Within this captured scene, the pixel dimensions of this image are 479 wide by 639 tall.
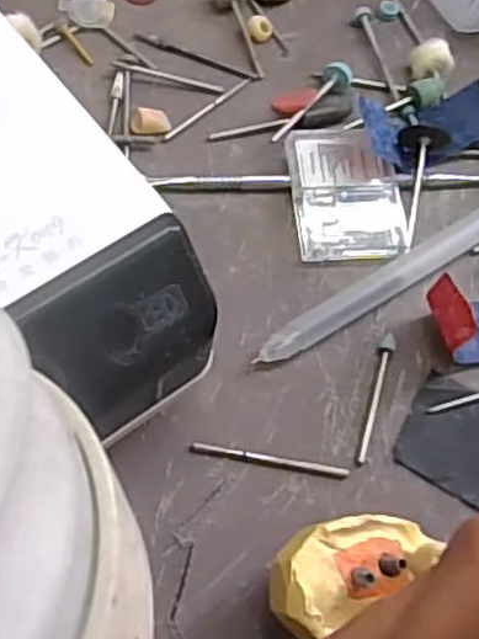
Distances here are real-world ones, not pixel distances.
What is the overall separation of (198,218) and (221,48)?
0.251ft

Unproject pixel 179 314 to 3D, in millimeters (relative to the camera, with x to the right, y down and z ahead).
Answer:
(-14, -1, 181)

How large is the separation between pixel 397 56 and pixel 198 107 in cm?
8.3

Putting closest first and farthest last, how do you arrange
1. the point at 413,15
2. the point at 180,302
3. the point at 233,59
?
the point at 180,302, the point at 233,59, the point at 413,15

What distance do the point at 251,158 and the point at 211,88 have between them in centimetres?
3.4

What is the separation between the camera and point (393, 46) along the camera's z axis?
311 mm

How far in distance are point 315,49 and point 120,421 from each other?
177 mm

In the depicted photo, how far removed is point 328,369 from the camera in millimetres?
246

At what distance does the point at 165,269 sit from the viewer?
176 millimetres

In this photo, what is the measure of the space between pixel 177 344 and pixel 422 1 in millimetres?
210

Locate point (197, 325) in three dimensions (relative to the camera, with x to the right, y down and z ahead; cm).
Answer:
(-1.0, 0.1, 18.5)

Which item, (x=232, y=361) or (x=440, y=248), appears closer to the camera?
(x=232, y=361)

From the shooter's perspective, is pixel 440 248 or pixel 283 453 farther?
pixel 440 248

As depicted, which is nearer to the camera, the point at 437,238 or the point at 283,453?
the point at 283,453

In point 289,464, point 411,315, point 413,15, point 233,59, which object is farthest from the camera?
point 413,15

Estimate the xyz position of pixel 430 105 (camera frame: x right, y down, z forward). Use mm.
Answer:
(66, -77, 291)

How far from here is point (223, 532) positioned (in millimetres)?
218

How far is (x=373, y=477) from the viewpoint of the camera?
234mm

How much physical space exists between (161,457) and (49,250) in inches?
3.10

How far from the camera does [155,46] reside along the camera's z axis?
28.9cm

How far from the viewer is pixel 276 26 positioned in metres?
0.304

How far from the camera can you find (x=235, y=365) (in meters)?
0.240

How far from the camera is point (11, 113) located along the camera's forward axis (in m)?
0.182
